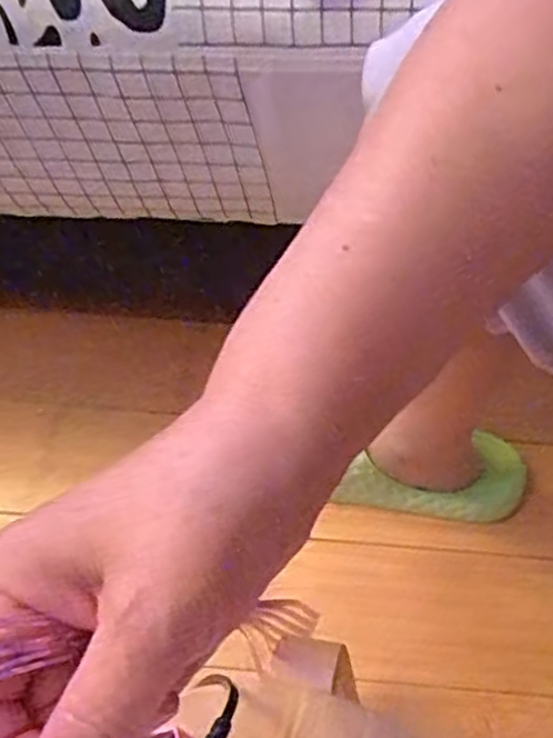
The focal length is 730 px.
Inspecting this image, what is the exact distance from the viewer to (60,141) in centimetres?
58.4

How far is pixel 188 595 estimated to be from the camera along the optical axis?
0.183 metres

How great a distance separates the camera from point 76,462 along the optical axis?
2.585 ft

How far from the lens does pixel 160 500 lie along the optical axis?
0.195 meters

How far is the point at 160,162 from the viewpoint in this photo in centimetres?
58.3

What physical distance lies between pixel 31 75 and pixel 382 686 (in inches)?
20.89

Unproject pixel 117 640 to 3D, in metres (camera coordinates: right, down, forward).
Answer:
(-0.037, 0.067, 0.180)

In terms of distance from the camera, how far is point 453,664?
611 mm

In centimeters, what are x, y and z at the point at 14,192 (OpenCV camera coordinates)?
(-19.4, -12.9, 63.7)

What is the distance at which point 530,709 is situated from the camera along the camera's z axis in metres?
0.572

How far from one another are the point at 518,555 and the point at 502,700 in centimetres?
13.8

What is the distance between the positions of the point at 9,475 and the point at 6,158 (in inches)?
12.74

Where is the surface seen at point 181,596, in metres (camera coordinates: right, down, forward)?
(-0.022, 0.058, 0.182)

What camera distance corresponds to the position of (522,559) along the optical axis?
2.150 ft

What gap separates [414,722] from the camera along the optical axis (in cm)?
58.1
